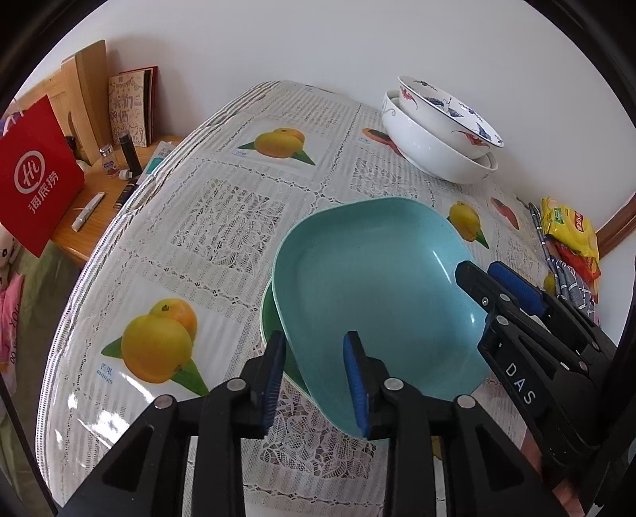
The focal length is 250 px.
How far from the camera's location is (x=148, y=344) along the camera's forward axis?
136 millimetres

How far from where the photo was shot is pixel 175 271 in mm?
164

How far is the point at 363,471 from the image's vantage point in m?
0.13

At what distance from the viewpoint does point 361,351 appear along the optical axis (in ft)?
0.32

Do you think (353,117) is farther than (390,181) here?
Yes

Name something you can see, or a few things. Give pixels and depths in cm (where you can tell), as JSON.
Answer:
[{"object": "light blue squarish plate", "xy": [378, 294], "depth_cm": 15.4}, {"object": "red paper bag", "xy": [35, 174]}, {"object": "green plate", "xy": [272, 315]}]

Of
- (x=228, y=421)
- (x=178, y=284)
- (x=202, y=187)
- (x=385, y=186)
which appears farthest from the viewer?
(x=385, y=186)

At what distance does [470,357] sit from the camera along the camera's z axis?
0.14 metres

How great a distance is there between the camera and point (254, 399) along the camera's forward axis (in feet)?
0.24

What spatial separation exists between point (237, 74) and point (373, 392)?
0.55 meters

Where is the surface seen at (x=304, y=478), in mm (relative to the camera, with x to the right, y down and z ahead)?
(-6, 133, 122)

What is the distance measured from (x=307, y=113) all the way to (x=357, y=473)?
1.362ft

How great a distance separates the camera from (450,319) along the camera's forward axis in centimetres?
15.3

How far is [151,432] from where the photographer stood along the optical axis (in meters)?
0.05

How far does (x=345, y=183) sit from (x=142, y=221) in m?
0.20

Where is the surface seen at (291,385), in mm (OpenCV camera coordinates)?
(-15, 72, 151)

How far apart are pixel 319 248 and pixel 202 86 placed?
51.6 cm

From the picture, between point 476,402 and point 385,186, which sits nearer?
point 476,402
